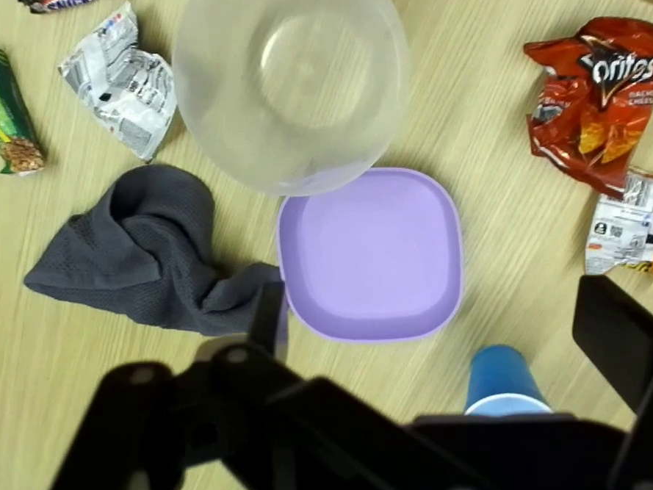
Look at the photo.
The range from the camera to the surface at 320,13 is 0.50 m.
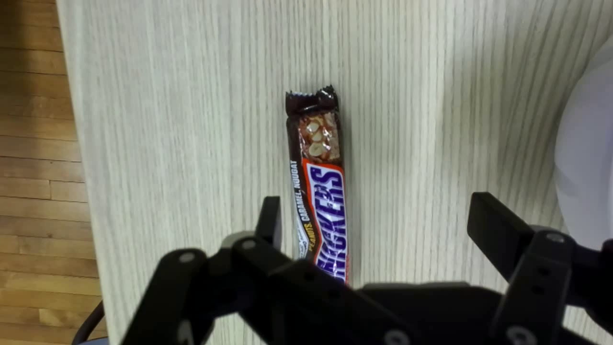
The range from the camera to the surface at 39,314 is 1.03 m.
